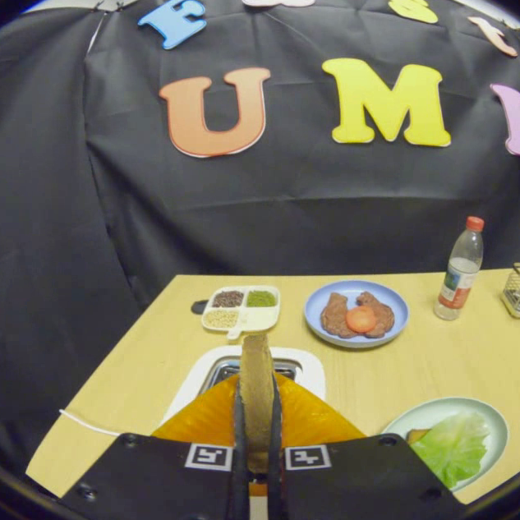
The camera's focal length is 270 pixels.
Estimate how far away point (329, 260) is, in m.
0.779
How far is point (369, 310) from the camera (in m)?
0.485
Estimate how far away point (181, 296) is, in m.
0.670
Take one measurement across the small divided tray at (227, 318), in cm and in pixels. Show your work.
True size ≈ 16.6 cm
Opposite edges: (203, 312), (278, 312)
Size in pixels = 278 - 203 = 75 px
